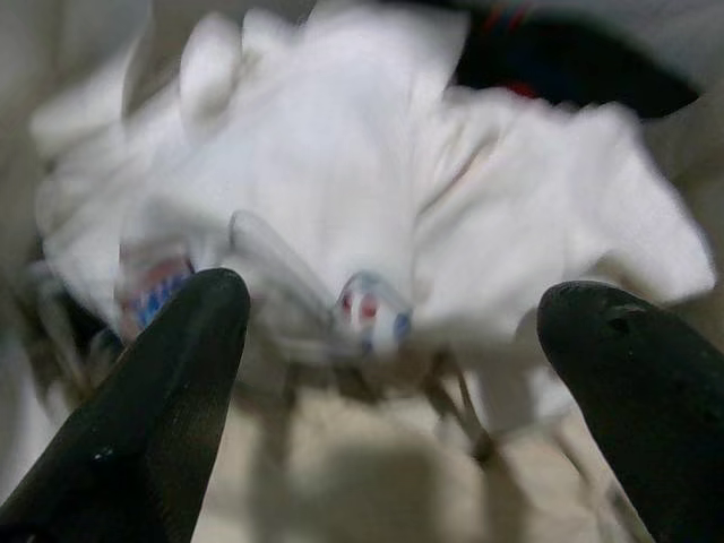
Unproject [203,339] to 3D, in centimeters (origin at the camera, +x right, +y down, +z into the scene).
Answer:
(-2.5, 1.2, 7.4)

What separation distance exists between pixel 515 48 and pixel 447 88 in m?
0.044

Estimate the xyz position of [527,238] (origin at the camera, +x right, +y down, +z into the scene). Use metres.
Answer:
(0.047, -0.007, 0.126)

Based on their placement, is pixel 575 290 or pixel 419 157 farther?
pixel 419 157

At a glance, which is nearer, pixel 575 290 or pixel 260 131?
pixel 575 290

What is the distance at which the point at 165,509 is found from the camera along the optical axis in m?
0.062

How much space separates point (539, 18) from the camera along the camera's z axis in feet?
0.594

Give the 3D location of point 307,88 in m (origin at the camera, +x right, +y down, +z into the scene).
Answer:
(-0.016, -0.056, 0.146)

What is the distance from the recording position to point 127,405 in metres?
0.061

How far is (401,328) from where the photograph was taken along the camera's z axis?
11.8 cm

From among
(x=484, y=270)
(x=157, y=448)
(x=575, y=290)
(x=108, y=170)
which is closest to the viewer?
(x=157, y=448)

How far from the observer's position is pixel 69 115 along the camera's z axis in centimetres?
16.4

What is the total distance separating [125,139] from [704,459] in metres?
0.180

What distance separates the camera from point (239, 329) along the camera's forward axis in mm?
95

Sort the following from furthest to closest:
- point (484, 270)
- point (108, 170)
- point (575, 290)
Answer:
point (108, 170) > point (484, 270) > point (575, 290)

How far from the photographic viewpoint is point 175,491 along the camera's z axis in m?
0.064

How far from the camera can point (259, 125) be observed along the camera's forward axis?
0.138 metres

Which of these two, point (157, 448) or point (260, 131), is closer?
point (157, 448)

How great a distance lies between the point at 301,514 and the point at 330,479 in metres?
0.016

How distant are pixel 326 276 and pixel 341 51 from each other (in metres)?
0.088

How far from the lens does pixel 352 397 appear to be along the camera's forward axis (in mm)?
175

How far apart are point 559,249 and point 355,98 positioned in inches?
2.97

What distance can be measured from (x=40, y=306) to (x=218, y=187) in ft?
0.342
